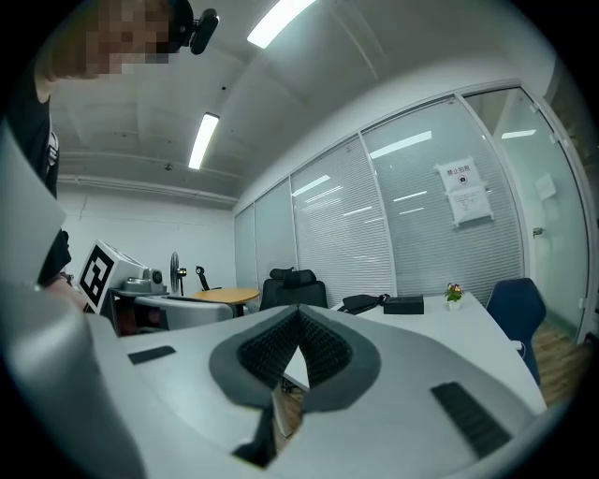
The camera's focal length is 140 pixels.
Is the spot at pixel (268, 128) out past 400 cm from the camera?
No.
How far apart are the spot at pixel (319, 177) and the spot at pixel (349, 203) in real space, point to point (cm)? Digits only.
52
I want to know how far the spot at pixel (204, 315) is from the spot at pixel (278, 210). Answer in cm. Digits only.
200
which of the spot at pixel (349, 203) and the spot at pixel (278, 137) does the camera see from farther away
spot at pixel (278, 137)
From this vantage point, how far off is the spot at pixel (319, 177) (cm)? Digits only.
154
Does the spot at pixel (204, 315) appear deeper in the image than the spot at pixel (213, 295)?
No.
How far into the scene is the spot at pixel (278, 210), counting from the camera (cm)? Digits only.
204
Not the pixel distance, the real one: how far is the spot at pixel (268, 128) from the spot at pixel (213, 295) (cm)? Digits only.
286
